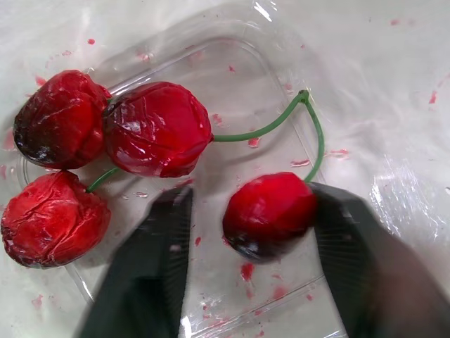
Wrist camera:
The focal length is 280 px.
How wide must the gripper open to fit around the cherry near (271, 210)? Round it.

1 in

